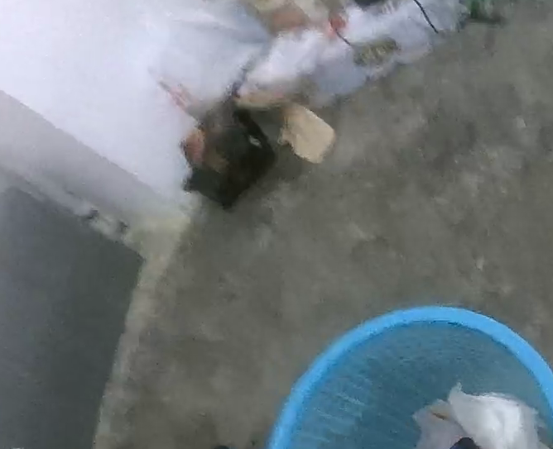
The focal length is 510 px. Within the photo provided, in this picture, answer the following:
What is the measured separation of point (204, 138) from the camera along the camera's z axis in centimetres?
104.2

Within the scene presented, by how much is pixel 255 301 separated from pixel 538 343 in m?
0.492

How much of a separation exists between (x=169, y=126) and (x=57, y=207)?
328 millimetres

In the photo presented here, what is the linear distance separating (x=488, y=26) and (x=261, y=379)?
0.741 meters

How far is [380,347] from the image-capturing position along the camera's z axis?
0.387 metres

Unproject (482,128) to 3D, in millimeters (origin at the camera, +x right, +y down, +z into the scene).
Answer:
(300, -154, 715)

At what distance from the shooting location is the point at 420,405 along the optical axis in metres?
0.438

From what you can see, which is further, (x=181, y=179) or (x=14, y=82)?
(x=181, y=179)

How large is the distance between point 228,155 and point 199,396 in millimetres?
459

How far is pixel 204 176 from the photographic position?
3.421ft

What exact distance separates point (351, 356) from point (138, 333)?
0.808 metres

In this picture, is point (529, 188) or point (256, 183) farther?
point (256, 183)

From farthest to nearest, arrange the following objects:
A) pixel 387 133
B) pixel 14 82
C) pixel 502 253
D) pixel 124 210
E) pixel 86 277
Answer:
pixel 124 210 > pixel 86 277 > pixel 14 82 > pixel 387 133 > pixel 502 253

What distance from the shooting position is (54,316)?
1046 mm

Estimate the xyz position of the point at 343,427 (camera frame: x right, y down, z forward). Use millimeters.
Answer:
(57, 174, 412)

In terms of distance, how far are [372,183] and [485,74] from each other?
10.57 inches

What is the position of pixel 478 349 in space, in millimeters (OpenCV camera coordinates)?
(146, 87, 340)

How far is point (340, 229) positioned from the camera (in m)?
0.808

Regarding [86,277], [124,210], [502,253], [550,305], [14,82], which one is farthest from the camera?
[124,210]

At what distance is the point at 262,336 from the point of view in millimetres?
806

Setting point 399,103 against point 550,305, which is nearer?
point 550,305

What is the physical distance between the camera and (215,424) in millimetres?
776

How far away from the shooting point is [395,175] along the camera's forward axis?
78.8cm
